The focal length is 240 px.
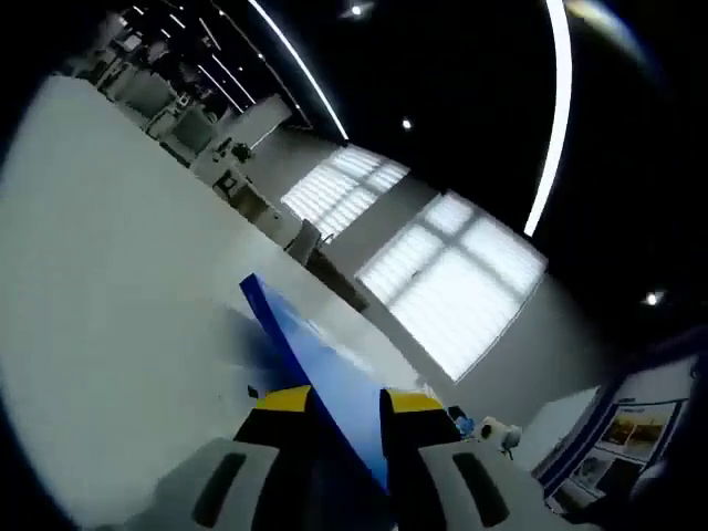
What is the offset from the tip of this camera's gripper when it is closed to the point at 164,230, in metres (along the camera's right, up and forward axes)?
(-0.184, 0.101, 0.051)

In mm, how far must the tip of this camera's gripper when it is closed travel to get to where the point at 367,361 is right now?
331

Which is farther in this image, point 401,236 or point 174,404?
point 401,236

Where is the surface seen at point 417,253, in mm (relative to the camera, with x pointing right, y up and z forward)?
(788, 325, 2683)

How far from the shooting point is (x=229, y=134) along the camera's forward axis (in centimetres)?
400.3

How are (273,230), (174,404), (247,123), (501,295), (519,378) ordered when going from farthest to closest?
(247,123), (273,230), (501,295), (519,378), (174,404)

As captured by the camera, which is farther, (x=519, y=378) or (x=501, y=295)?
(x=501, y=295)

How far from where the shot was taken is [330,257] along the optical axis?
10.366 feet

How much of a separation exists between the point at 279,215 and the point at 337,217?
869 mm

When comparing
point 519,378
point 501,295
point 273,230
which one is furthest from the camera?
point 273,230

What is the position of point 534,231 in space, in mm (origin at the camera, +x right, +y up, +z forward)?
(2197, 593, 2112)

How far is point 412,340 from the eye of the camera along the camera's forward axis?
237.1 cm

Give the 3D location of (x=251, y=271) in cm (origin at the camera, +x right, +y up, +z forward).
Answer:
(-13.9, 1.4, 30.7)

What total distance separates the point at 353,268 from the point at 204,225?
105.78 inches

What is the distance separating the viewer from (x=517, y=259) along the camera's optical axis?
2145mm

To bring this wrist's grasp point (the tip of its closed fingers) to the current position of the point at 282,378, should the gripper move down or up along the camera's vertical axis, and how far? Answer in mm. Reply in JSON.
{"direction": "down", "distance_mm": 28}

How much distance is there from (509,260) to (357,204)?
2230mm

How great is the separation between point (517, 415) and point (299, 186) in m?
4.795

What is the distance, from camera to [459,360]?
209.6 cm

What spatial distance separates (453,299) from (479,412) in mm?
1244

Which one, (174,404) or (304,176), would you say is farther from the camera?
(304,176)

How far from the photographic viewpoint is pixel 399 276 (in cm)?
268.1

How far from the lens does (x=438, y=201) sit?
2790mm

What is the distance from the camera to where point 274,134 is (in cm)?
565.1

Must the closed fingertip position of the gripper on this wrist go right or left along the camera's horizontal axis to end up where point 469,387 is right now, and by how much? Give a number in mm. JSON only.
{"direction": "right", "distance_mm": 1187}

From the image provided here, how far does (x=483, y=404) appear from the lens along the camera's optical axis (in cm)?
181.8

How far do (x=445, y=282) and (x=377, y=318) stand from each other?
85.5 centimetres
